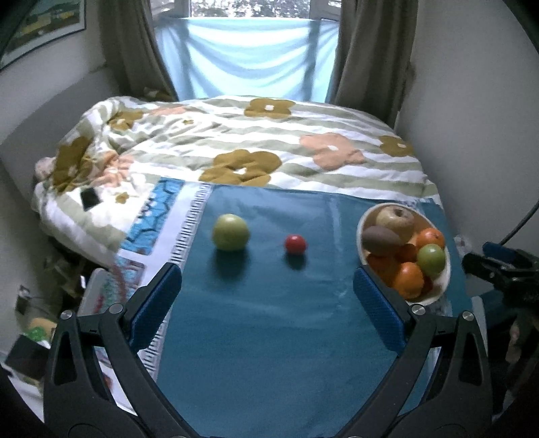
**Teleop here, how wide is the small red tomato so I can set the jaws?**
around 3.3 cm

**Give an estimate of the distance between the loose green fruit @ (231, 232) and the teal cloth @ (270, 320).**
around 13.0 cm

**What's the actual width across the loose green fruit?**
around 5.3 cm

**Tell me which of the loose green fruit and the blue curtain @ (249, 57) sits nearer to the lens.**
the loose green fruit

**need distance the blue curtain to the flowered quilt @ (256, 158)**
around 98.8 cm

